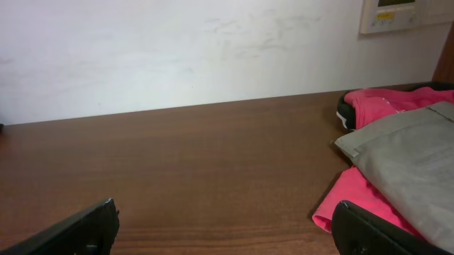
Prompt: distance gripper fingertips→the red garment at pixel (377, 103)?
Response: ~43.8 centimeters

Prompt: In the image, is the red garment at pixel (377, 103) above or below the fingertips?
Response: above

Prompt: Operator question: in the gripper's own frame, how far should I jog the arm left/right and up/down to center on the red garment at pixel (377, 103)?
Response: right: 27.9 centimeters / down: 6.4 centimeters

